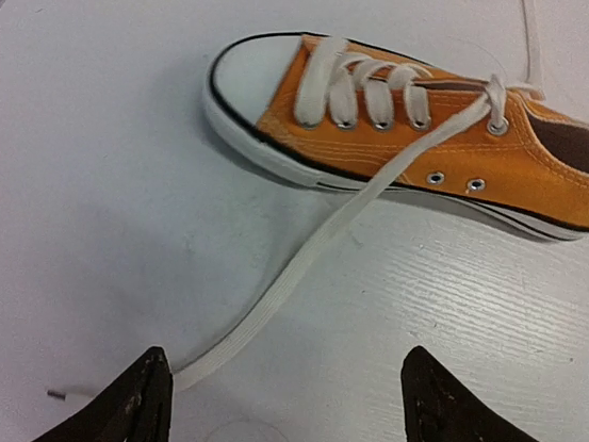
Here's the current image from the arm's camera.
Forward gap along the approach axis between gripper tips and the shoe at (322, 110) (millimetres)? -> 93 millimetres
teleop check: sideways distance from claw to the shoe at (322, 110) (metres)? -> 0.013 metres right
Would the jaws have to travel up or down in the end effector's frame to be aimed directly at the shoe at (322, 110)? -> up
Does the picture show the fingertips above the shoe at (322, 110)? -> no
